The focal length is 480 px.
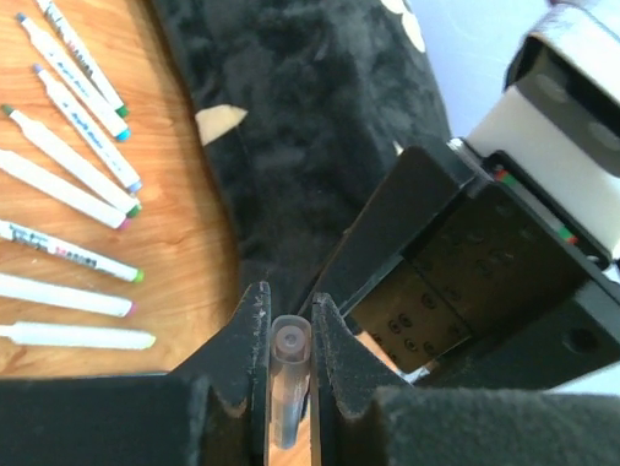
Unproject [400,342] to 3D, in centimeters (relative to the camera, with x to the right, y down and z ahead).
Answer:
(3.7, 4.6, 19.9)

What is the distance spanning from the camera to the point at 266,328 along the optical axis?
0.361 feet

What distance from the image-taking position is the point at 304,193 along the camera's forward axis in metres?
0.40

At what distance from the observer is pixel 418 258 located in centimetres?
17.4

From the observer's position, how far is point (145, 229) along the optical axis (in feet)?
1.23

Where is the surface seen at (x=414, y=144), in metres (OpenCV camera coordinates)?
(0.032, -0.027, 0.146)

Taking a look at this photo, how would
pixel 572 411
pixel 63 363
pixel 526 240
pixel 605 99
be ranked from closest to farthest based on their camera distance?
pixel 572 411
pixel 605 99
pixel 526 240
pixel 63 363

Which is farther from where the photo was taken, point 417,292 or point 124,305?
point 124,305

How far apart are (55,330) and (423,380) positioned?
8.61 inches

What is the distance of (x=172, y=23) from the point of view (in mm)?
445

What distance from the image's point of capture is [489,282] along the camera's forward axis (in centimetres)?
16.0

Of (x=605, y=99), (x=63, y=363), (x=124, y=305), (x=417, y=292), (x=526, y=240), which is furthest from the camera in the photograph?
(x=124, y=305)

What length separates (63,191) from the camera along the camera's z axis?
1.032ft

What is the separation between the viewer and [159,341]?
34.8 centimetres

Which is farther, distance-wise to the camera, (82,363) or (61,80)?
(61,80)

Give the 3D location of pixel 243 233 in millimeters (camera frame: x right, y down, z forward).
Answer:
(-60, 1, 430)

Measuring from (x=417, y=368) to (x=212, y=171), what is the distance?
0.30 m

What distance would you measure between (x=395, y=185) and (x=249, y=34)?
32.6cm

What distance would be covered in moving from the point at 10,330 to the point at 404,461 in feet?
0.93

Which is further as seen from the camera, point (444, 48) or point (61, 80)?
point (444, 48)

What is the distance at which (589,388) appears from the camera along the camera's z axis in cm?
65.6

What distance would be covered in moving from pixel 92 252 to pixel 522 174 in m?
0.28

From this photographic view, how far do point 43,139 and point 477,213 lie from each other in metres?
0.29
